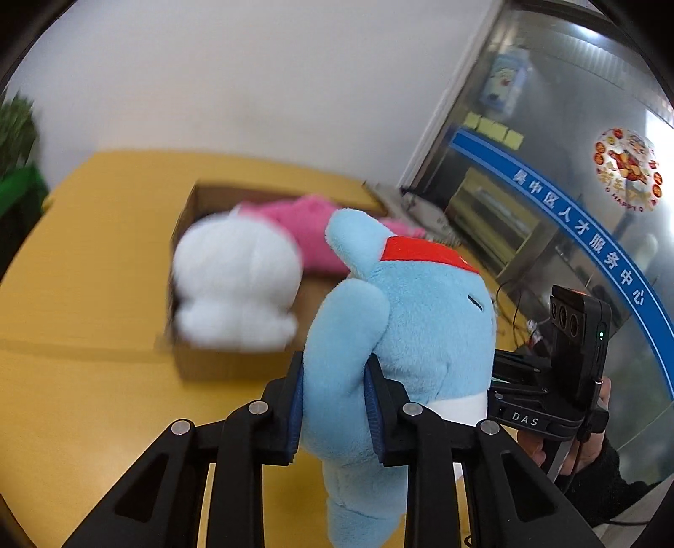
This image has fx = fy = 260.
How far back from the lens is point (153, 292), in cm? 28.9 centimeters.
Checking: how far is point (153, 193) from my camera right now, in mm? 443 millimeters.
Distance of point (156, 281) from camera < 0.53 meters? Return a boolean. True
